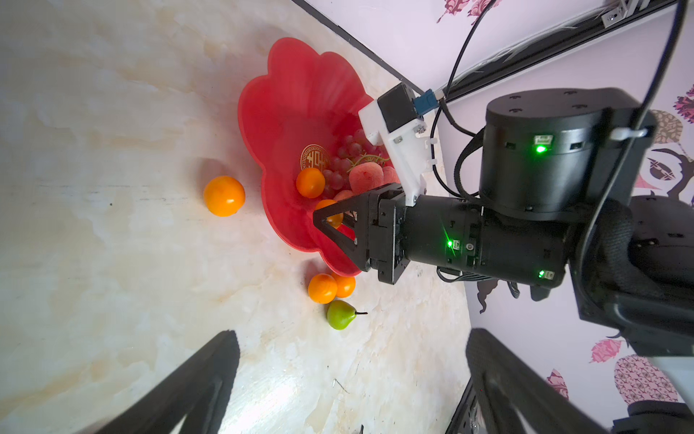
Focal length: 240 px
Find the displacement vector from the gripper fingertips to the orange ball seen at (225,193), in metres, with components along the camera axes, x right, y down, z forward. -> (-0.102, -0.061, 0.105)
